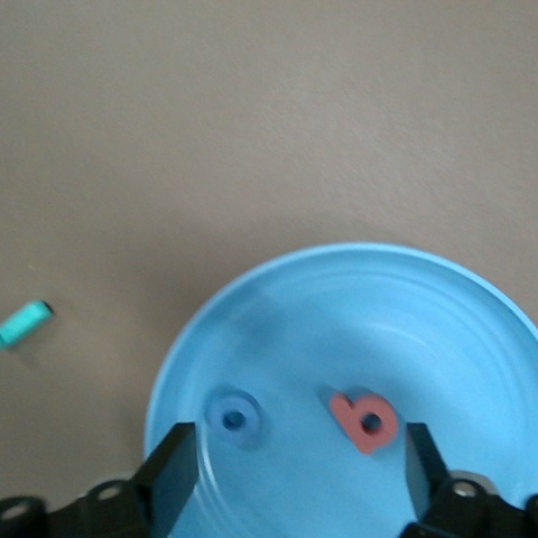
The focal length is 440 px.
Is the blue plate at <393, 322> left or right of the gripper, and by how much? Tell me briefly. For the blue plate at <393, 322>: 4.2 centimeters right.
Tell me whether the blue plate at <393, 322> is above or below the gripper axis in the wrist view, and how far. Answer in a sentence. Shift 3.4 centimeters up to line up.
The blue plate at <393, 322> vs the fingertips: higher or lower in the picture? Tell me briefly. The blue plate at <393, 322> is higher in the picture.
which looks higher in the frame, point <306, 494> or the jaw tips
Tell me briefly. In the frame, the jaw tips appear higher than point <306, 494>.
